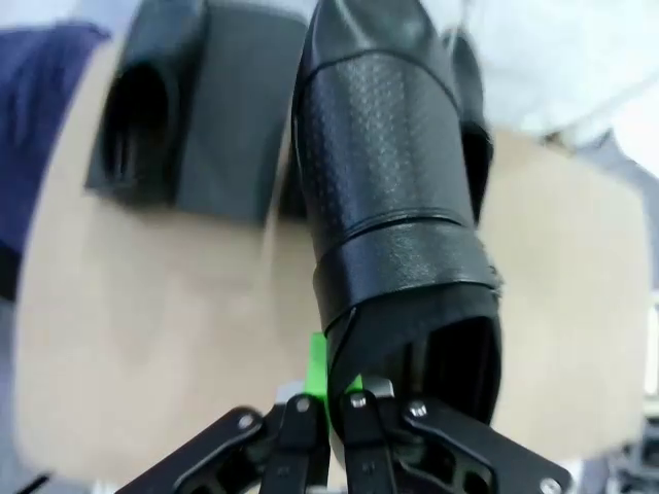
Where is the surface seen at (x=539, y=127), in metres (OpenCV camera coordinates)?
(0.421, -0.260, 0.653)

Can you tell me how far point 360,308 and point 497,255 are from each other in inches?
19.49

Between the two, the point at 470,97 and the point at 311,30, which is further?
the point at 470,97

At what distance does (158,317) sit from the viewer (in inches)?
15.76

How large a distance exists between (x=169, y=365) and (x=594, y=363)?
28.06 inches

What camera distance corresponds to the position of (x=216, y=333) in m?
0.416

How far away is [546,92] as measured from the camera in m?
0.562

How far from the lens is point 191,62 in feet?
1.057

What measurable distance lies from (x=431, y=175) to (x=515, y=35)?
52.4 cm

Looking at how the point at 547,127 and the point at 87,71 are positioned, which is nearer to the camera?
the point at 87,71

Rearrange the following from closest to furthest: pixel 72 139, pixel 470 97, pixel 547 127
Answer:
pixel 470 97 < pixel 72 139 < pixel 547 127

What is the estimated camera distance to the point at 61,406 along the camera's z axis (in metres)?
0.344

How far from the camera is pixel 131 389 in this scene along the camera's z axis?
1.231ft

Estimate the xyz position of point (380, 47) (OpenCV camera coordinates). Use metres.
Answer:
(0.018, -0.080, 0.129)

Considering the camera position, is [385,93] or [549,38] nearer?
[385,93]

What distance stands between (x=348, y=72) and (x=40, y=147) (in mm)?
835

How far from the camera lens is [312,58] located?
0.450ft

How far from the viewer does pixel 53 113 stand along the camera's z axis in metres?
0.575

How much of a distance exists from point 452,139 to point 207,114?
0.313 metres

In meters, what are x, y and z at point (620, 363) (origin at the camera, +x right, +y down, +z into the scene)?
(0.598, 0.228, 0.589)

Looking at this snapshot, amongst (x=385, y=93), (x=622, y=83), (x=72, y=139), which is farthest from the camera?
(x=622, y=83)

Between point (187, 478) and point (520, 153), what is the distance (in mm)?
675

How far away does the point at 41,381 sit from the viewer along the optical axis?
0.341 m
